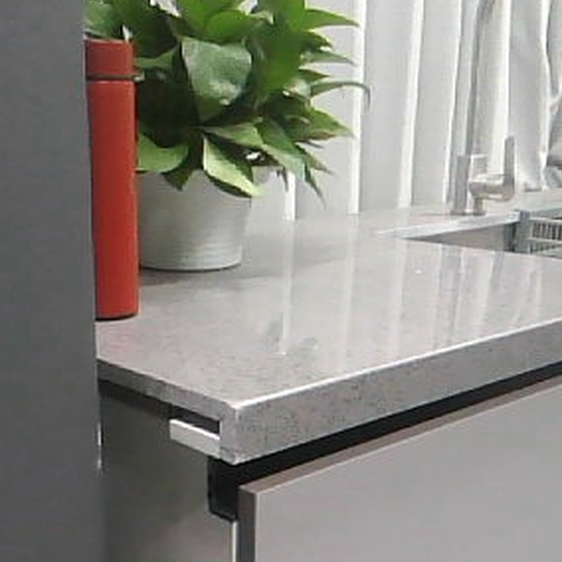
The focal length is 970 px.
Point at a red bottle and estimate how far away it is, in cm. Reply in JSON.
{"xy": [111, 60], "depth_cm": 80.4}
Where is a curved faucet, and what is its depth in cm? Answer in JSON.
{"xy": [471, 185], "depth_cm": 167.8}
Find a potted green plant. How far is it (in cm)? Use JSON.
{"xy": [230, 60], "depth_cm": 97.3}
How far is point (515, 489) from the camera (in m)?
0.90
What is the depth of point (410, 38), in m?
1.63
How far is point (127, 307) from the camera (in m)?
0.90
